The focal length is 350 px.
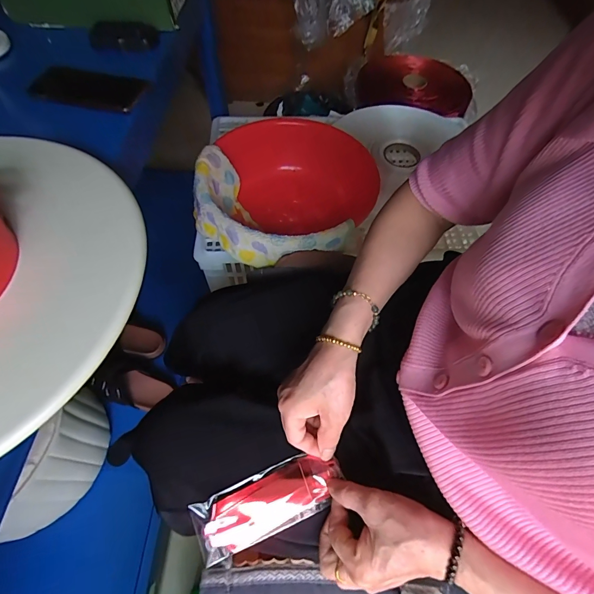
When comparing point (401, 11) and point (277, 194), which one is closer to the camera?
point (277, 194)

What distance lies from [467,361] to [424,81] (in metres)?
1.142

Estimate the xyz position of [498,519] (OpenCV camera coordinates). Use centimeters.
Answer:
(15.2, 16.8, 26.1)

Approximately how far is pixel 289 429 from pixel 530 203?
26.7cm

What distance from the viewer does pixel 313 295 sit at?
1.632 ft

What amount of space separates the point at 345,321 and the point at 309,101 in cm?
103.3

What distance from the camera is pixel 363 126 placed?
847mm

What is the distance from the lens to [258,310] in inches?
18.83

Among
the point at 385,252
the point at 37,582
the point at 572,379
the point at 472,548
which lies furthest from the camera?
the point at 37,582

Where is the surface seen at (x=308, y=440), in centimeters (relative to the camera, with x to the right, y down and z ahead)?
(1.1, 14.2, 34.2)

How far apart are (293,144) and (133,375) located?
621 millimetres

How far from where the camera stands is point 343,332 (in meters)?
0.324

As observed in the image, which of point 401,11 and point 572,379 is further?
point 401,11

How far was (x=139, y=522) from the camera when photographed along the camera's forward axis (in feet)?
2.505

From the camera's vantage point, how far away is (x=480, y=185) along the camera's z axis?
0.292 meters

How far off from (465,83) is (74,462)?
1.462m

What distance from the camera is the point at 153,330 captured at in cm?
85.6

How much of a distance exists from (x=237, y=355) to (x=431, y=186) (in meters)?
0.301

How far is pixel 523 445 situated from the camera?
0.627 feet

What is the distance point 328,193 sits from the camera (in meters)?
0.730

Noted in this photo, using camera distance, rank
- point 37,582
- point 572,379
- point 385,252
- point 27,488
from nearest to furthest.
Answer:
point 572,379 < point 385,252 < point 27,488 < point 37,582

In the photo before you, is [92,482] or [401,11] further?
[401,11]

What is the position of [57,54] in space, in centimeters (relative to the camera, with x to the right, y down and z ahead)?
(-45.7, -46.3, 66.0)
